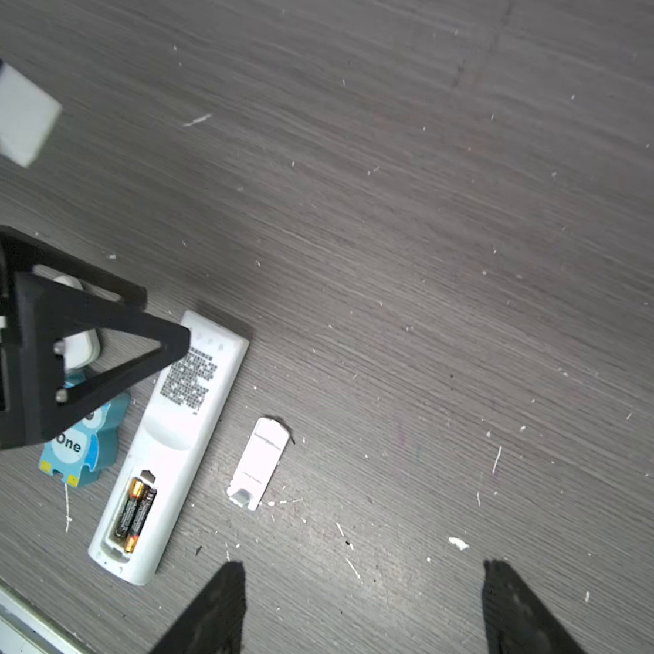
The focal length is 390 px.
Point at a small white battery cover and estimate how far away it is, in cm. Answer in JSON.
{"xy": [269, 438], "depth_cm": 27.8}
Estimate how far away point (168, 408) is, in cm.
27.3
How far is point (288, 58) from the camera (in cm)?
28.4
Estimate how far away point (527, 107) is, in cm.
25.5
